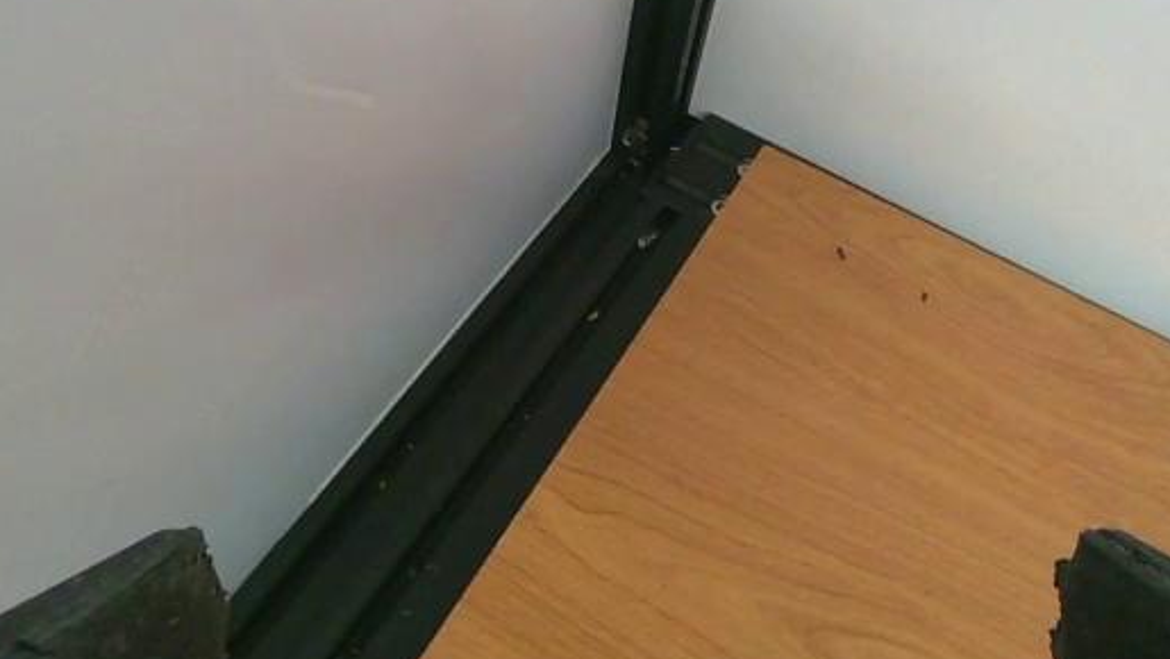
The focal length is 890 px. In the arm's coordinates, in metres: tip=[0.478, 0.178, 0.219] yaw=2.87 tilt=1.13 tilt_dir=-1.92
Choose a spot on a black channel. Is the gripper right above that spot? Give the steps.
Black channel: pixel (498, 439)
Where the gripper would land: below the image
Gap right in the image ≈ -0.020 m
Gap up in the image ≈ 0.132 m
Image right, in the arm's axes = (cos(yaw), sin(yaw)) = (cos(2.87), sin(2.87)) = (-0.963, 0.268)
Image up, in the arm's axes = (-sin(yaw), cos(yaw)) = (-0.268, -0.963)
Move = gap right × image right + gap up × image up = -0.020 × (-0.963, 0.268) + 0.132 × (-0.268, -0.963) = (-0.016, -0.132) m
New position = tip + move = (0.478, 0.178) + (-0.016, -0.132) = (0.462, 0.046) m
Length of the move = √((-0.016)² + (-0.132)²) = 0.133 m
Lined up (within 0.02 m)? 0.133 ≥ 0.02, so no
